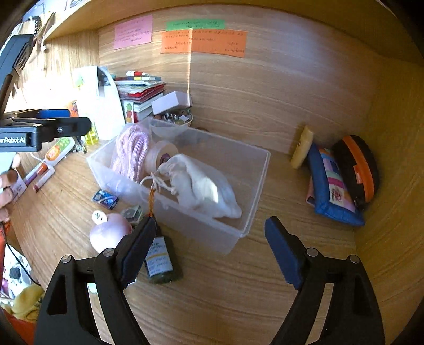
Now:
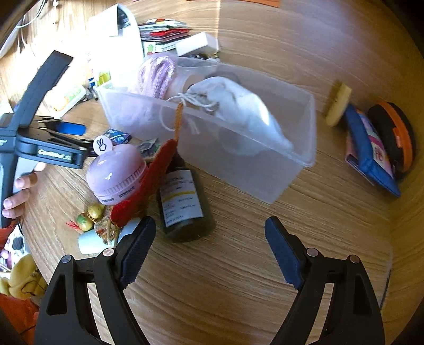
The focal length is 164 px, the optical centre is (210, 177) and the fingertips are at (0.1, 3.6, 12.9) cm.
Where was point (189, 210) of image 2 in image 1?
[163, 266]
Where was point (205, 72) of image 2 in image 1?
[176, 139]
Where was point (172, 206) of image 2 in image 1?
[152, 263]
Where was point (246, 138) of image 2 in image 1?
[198, 219]
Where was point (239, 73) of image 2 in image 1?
[206, 137]
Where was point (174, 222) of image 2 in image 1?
[154, 273]
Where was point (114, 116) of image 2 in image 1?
[102, 182]
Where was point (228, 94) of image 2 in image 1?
[186, 179]
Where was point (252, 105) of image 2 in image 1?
[204, 187]
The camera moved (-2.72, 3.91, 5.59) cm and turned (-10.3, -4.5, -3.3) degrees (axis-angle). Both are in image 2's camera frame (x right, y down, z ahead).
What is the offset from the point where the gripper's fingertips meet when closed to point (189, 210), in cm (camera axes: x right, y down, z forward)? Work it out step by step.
In image 1: (163, 266)
Lens distortion: too large to triangulate
Depth by eye: about 11.5 cm
Right of the camera = (x - centre x) * depth / focal length = (189 - 210) * 11.5 / 164 = -1.5 cm
Down from the camera = (y - centre y) * depth / focal length = (210 - 177) * 11.5 / 164 = 2.3 cm
From the fingertips = (right, down, depth) - fingertips = (-1.5, 2.3, 11.5) - (0.1, 3.6, 12.9) = (-1.6, -1.3, -1.4) cm
Between the fingers? maybe
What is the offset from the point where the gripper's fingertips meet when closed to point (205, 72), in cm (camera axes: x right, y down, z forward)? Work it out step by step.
In image 1: (176, 139)
Lens distortion: too large to triangulate
Depth by eye: about 24.1 cm
Right of the camera: about -0.8 cm
Down from the camera: about -18.3 cm
From the fingertips = (right, down, depth) - fingertips = (-0.8, -18.3, 24.1) - (0.1, 3.6, 12.9) = (-0.9, -21.9, 11.2) cm
Between the fingers? no
